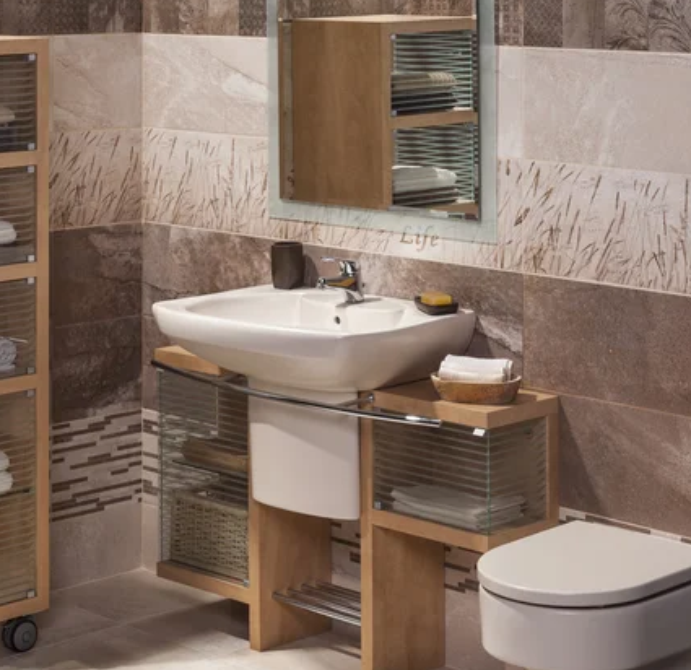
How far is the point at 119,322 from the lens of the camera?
197 inches

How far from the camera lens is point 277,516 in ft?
14.5

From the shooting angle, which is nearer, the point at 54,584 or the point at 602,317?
the point at 602,317

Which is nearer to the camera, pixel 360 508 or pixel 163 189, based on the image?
pixel 360 508

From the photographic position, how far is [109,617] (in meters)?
4.72

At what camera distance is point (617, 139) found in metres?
3.79

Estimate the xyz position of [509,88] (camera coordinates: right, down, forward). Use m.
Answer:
(0.40, -0.60, 3.98)

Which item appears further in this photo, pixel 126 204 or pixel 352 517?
pixel 126 204

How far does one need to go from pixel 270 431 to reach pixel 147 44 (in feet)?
4.59

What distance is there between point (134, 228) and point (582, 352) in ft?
5.39

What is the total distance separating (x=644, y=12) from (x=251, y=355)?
1219mm

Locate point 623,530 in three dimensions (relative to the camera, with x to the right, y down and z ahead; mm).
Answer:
(645, 454, 3833)

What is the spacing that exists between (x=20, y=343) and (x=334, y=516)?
977 mm

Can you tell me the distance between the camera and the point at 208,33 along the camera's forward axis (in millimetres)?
4725

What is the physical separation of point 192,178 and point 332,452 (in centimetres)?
116

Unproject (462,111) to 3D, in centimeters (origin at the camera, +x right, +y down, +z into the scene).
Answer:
(29, -56, 407)

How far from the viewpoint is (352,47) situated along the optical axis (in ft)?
14.0

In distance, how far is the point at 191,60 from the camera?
479 cm

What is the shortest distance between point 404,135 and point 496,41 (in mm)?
367

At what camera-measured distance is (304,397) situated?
4.06 meters

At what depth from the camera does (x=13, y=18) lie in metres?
4.58
